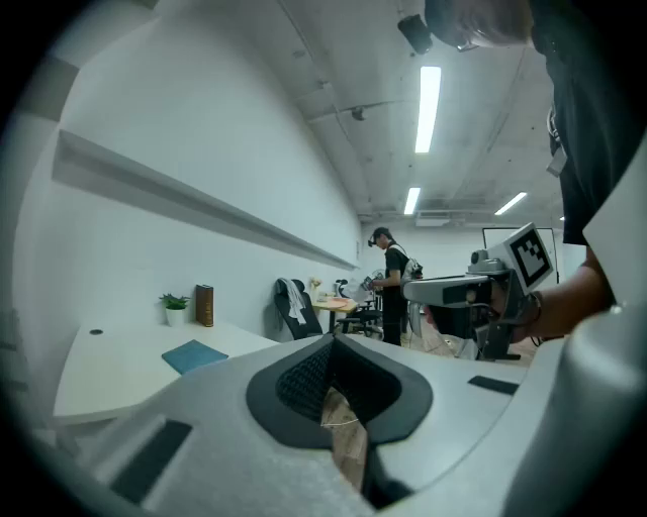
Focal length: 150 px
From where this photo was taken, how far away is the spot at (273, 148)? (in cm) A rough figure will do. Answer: I'd estimate 118 centimetres.
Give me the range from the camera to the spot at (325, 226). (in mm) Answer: That's 2269 millimetres.
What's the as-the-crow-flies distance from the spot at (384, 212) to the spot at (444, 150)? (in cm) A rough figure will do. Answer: approx 248 centimetres
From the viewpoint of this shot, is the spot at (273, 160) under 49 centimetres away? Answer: no
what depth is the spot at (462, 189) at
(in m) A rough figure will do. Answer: Roughly 2.98 metres from the viewpoint.
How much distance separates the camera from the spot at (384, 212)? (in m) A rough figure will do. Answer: 4.47 metres.
